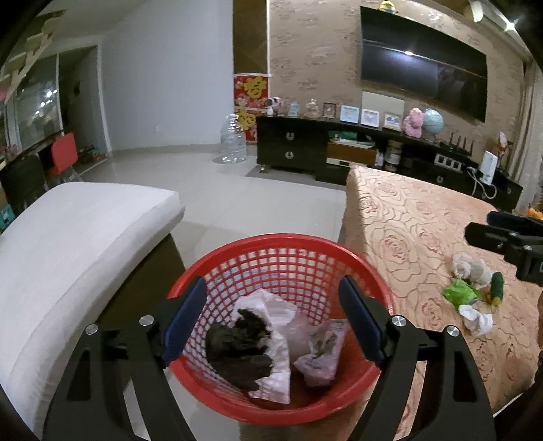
distance camera to pixel (141, 276): 0.39 meters
pixel (282, 155) depth: 1.44 meters
pixel (217, 185) depth from viewpoint: 1.44 meters
closest to lens, pixel (390, 228) or pixel (348, 63): pixel (390, 228)
pixel (390, 228) distance from pixel (348, 63): 1.63 meters
pixel (281, 89) z-depth: 1.54 meters
pixel (217, 185) to pixel (141, 276) straight line: 1.12 meters
